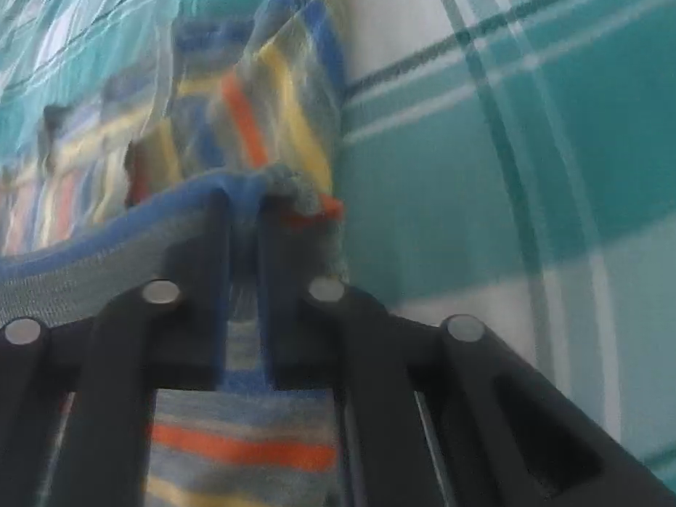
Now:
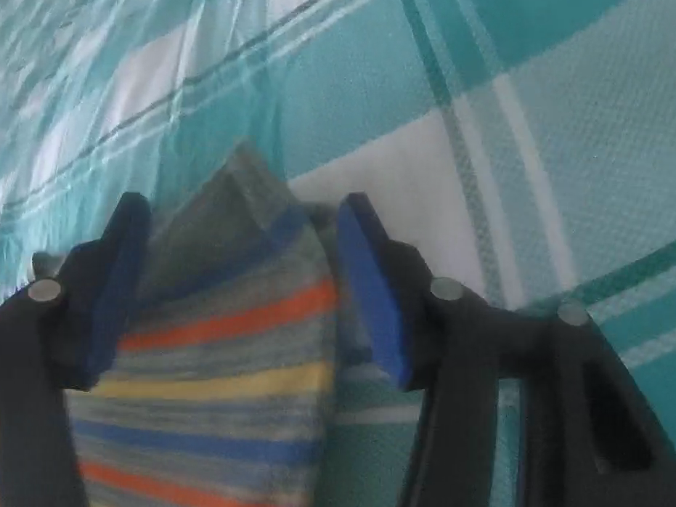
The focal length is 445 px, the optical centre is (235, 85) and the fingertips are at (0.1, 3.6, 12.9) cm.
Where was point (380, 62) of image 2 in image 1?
out of view
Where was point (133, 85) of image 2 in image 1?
out of view
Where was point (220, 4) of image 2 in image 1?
out of view
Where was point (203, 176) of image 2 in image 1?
[221, 1]
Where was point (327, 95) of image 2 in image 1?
out of view
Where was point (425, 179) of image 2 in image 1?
out of view
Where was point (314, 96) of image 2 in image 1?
out of view
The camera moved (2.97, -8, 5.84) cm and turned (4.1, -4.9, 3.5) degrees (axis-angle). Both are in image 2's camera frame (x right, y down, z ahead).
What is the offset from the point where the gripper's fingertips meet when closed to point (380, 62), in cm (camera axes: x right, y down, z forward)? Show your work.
Match in image 1: out of view, so can't triangulate
Depth by eye ≈ 17.4 cm
Right of the camera ≈ 5.9 cm
Down from the camera ≈ -0.9 cm
Offset = (right, down, depth) - fingertips = (5.9, -0.9, 17.4) - (0.1, 3.6, 12.9) = (5.8, -4.5, 4.5) cm
Would the fingertips close on that exact spot? no
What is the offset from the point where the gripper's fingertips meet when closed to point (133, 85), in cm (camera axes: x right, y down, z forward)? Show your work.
Match in image 1: out of view, so can't triangulate
Depth by eye ≈ 33.5 cm
Right of the camera = (x - centre x) * depth / focal length = (133 - 235) * 33.5 / 445 = -7.7 cm
Down from the camera = (y - centre y) * depth / focal length = (85 - 85) * 33.5 / 445 = 0.0 cm
Offset = (right, down, depth) - fingertips = (-7.7, 0.0, 33.5) - (0.1, 3.6, 12.9) = (-7.8, -3.6, 20.6) cm
Would the fingertips close on that exact spot? no
